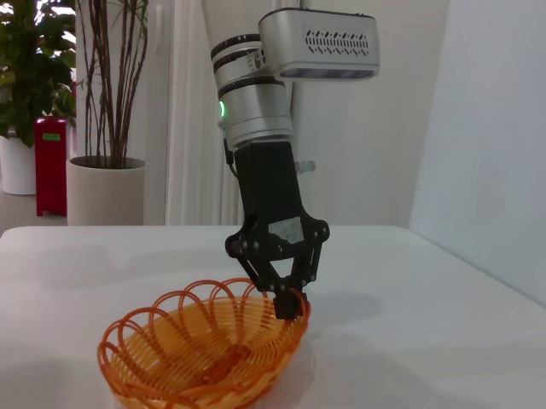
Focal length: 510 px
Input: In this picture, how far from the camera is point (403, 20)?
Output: 47.0in
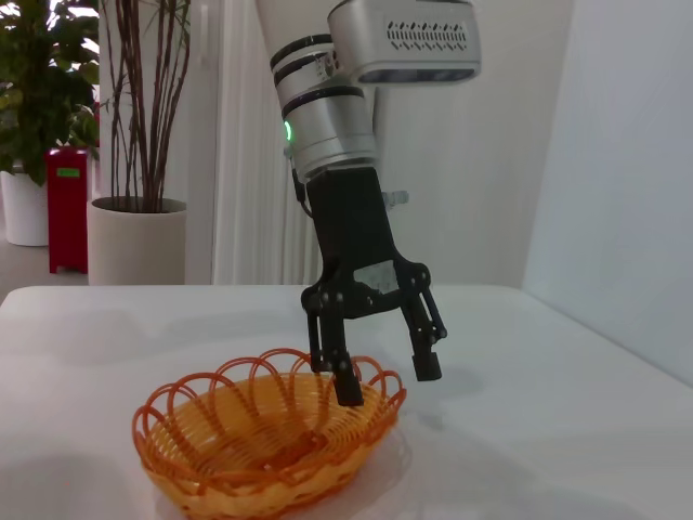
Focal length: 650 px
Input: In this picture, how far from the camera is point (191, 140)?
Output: 88.6in
